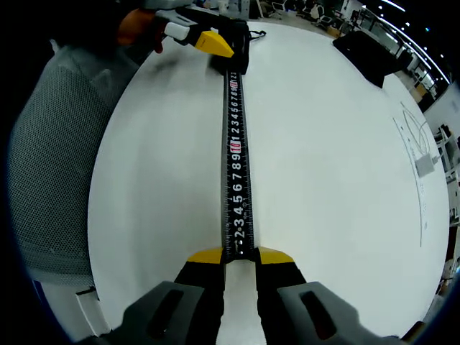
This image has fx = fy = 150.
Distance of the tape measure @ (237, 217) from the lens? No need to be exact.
121 mm.
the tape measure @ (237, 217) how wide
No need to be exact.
23 mm.
